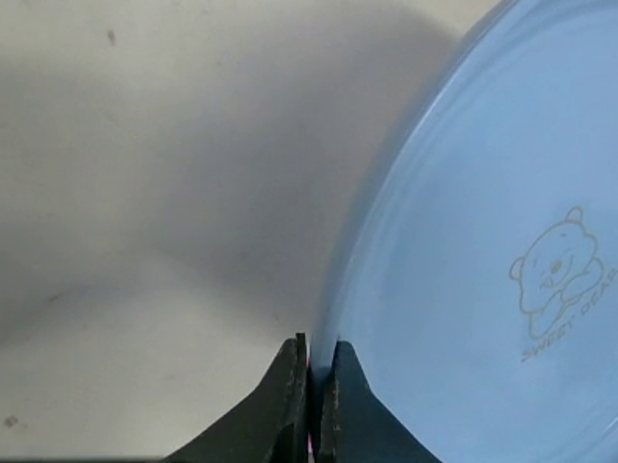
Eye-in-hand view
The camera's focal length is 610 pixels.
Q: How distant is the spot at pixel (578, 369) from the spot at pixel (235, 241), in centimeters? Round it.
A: 13 cm
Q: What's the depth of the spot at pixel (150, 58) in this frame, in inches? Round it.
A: 7 in
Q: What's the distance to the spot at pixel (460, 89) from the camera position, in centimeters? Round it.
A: 13 cm
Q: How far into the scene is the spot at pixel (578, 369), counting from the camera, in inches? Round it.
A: 8 in
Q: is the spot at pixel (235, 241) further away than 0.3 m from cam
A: no
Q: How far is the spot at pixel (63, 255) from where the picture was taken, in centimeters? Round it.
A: 18 cm
